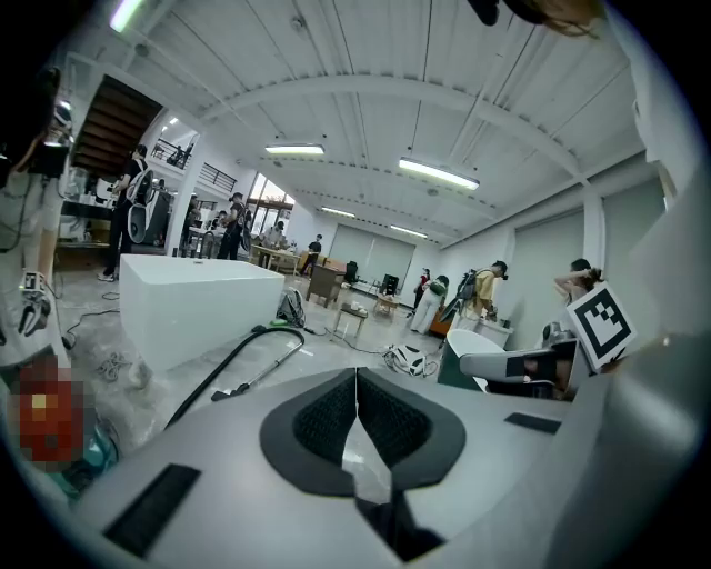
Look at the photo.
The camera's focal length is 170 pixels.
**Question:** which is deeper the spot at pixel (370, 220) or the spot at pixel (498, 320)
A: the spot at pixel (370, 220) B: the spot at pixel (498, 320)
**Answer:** A

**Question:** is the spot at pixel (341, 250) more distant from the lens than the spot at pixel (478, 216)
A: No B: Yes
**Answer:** B

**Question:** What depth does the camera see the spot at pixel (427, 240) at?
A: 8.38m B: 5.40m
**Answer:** B

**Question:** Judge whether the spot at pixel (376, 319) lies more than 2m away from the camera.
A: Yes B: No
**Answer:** A

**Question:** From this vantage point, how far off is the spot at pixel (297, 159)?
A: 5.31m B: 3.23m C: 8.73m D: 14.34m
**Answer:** B

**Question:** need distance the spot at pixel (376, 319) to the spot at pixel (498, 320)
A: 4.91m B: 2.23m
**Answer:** B

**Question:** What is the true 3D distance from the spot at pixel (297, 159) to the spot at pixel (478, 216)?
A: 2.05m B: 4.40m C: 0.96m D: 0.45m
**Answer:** B

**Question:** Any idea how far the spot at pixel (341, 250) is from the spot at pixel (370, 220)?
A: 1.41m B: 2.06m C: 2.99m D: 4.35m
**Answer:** A

